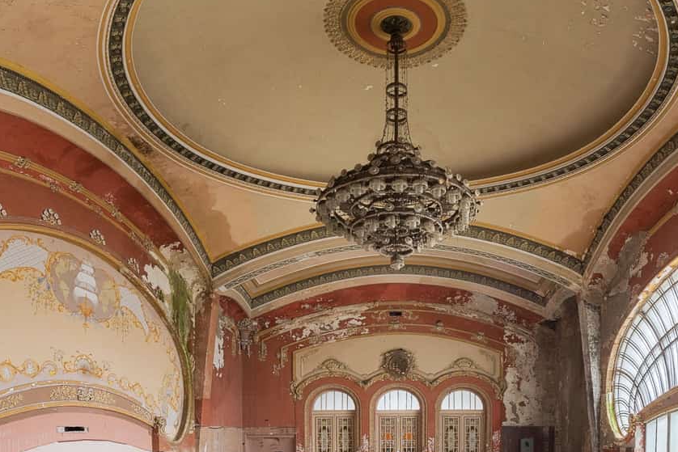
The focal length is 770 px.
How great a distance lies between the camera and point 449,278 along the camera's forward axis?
51.2ft

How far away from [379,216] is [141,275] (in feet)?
16.1

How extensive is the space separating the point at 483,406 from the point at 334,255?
510 cm

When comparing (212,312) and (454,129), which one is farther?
(212,312)

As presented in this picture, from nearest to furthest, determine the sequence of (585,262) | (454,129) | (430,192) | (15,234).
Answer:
(430,192), (15,234), (454,129), (585,262)

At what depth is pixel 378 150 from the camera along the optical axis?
7.93 meters

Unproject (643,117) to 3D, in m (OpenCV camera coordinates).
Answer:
(3.79, -1.34, 9.31)

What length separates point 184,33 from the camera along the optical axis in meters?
8.14

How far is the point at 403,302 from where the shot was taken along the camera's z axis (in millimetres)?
16876

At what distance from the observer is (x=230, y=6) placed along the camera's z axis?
25.2 ft

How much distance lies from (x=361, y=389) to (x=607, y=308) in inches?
241

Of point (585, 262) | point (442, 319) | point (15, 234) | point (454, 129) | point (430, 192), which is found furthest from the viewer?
point (442, 319)

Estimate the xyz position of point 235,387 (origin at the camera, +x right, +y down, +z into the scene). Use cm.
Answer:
(-208, 328, 1615)

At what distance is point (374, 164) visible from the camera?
7.45 meters

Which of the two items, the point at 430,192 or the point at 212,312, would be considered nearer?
the point at 430,192

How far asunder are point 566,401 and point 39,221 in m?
10.7

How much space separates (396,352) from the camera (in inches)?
664

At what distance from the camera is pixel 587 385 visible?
514 inches

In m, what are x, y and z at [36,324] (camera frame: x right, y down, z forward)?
(-3.30, 1.07, 8.86)

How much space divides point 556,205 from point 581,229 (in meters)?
0.75

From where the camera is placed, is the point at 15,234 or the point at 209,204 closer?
the point at 15,234

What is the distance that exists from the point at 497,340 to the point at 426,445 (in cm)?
267

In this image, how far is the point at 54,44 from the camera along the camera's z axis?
783cm
